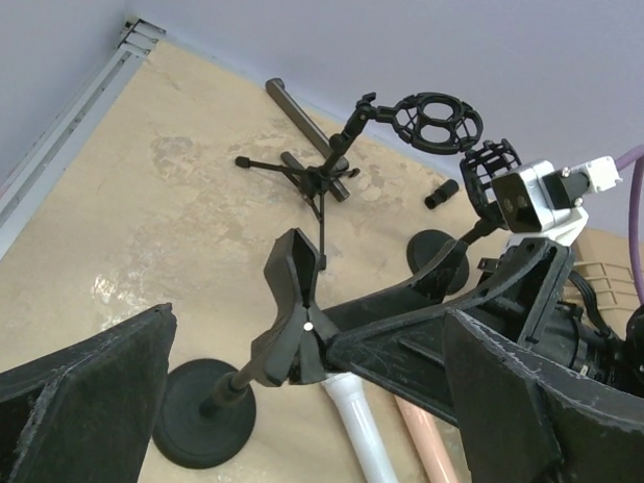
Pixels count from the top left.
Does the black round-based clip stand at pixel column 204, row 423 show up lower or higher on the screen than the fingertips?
lower
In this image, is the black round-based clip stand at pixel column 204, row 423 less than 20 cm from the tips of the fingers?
no
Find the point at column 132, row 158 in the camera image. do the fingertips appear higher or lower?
lower
